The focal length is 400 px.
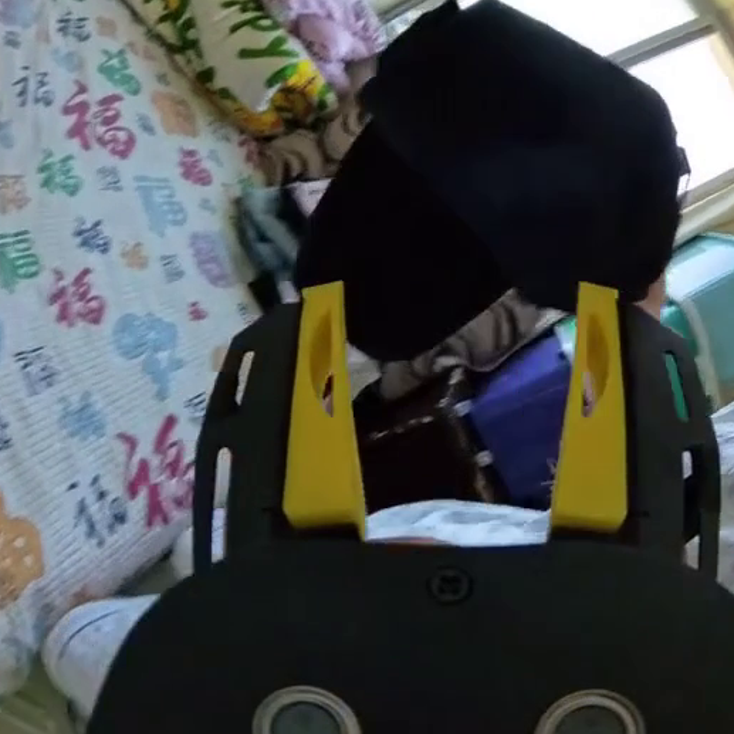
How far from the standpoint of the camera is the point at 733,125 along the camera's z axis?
817 millimetres

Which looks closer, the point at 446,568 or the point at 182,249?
the point at 446,568

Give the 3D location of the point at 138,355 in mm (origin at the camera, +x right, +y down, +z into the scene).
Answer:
(-365, -1, 598)

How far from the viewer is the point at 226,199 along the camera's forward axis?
0.901m

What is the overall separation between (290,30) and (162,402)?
0.972m

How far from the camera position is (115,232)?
605 mm

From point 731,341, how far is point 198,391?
1050 millimetres

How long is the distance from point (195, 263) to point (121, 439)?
0.384 m

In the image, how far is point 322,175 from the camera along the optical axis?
1062 millimetres

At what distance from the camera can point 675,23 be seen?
2.529ft

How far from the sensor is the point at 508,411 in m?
0.814

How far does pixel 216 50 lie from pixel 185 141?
0.268 meters

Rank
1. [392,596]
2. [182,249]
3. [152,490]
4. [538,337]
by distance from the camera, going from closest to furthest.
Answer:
[392,596] → [152,490] → [182,249] → [538,337]

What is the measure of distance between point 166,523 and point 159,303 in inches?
14.05

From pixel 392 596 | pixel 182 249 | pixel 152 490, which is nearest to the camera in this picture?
pixel 392 596

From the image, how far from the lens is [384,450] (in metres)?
0.893

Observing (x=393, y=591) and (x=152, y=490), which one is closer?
(x=393, y=591)

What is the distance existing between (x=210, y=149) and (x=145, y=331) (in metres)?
0.548

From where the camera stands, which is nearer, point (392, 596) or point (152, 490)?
point (392, 596)

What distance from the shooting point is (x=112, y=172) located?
614 mm

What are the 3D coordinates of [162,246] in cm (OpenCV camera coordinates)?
(-39.7, -20.4, 69.7)

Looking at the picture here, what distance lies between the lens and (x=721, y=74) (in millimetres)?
763

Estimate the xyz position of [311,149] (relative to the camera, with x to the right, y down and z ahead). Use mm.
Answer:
(-188, -625, 1067)
